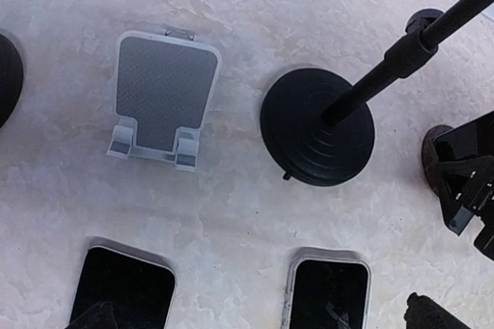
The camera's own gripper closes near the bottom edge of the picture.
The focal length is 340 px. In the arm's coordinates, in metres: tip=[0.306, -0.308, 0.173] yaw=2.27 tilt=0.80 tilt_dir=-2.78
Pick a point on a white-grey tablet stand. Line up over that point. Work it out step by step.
White-grey tablet stand: at (165, 95)
Going straight down, the gripper lands at: (190, 281)
Offset right in the picture ≈ -0.027 m
Offset up in the picture ≈ 0.120 m
Picture right, in the arm's axes = (cos(yaw), sin(yaw)) = (cos(2.27), sin(2.27)) = (-0.644, 0.765)
Picture up, in the arm's axes = (-sin(yaw), cos(yaw)) = (-0.765, -0.644)
Move = offset right · picture right + offset up · picture up = -0.027 · (-0.644, 0.765) + 0.120 · (-0.765, -0.644) = (-0.074, -0.098) m
Target = tip + move = (0.306, -0.308) + (-0.074, -0.098) = (0.232, -0.406) m
Distance to move = √((-0.074)² + (-0.098)²) = 0.123 m
Lined up before moving (within 0.02 m)? 0.123 ≥ 0.02, so no
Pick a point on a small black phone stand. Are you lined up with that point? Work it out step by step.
Small black phone stand: at (434, 147)
Going straight down, the gripper lands at: (190, 281)
Offset right in the picture ≈ 0.236 m
Offset up in the picture ≈ 0.115 m
Picture right, in the arm's axes = (cos(yaw), sin(yaw)) = (cos(2.27), sin(2.27)) = (-0.644, 0.765)
Picture up, in the arm's axes = (-sin(yaw), cos(yaw)) = (-0.765, -0.644)
Move = offset right · picture right + offset up · picture up = 0.236 · (-0.644, 0.765) + 0.115 · (-0.765, -0.644) = (-0.240, 0.106) m
Target = tip + move = (0.306, -0.308) + (-0.240, 0.106) = (0.066, -0.202) m
Distance to move = √((-0.240)² + 0.106²) = 0.262 m
Lined up (within 0.02 m)? 0.262 ≥ 0.02, so no
